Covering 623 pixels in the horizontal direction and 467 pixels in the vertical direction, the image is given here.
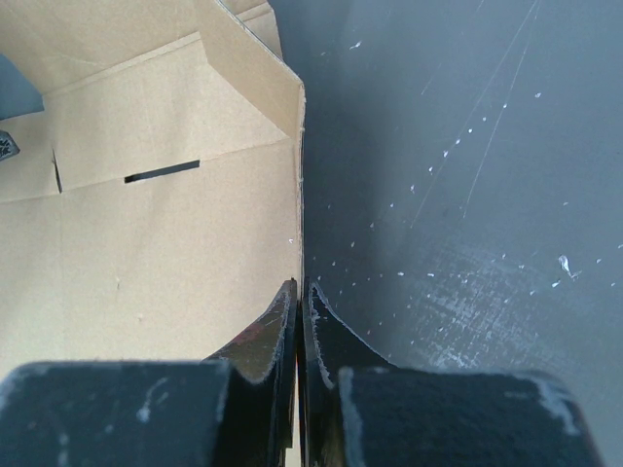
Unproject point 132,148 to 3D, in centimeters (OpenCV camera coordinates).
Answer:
(-11.2, -5.6, 23.9)

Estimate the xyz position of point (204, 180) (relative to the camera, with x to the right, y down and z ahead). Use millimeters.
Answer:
(-62, -33, 223)

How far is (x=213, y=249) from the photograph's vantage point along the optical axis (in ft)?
0.725

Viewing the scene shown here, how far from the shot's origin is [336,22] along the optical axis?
21.4cm

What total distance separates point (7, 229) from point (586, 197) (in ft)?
1.196

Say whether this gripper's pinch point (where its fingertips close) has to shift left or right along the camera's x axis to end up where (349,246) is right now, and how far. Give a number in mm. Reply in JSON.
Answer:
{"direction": "right", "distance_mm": 25}

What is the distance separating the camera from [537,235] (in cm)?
19.3

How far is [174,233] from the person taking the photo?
0.754ft

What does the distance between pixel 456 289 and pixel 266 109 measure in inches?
5.50

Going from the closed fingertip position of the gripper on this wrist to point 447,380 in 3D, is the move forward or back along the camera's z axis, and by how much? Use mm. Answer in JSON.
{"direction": "back", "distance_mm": 116}

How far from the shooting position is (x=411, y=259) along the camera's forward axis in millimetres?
208

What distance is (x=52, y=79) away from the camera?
24.5 centimetres

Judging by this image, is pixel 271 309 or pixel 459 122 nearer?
pixel 271 309

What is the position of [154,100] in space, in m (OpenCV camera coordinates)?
(-0.096, -0.083, 0.232)

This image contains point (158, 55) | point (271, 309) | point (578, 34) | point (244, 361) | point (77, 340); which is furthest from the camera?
point (77, 340)

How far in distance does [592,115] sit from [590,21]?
0.149 ft

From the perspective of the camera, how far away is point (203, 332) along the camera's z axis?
22.4 cm

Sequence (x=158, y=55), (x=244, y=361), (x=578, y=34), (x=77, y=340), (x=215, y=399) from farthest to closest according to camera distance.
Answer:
(x=77, y=340) > (x=158, y=55) > (x=578, y=34) > (x=244, y=361) > (x=215, y=399)

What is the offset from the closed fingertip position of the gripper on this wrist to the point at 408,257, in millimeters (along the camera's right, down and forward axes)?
(57, -9, 59)

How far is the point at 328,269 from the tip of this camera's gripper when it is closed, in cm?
7.1

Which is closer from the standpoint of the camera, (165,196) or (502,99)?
(502,99)

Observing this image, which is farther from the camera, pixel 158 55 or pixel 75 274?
pixel 75 274

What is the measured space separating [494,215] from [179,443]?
0.200 meters

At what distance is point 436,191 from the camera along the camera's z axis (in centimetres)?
20.4

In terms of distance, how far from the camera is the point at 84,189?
251 mm

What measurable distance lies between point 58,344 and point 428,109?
0.907 ft

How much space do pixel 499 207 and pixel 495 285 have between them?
41mm
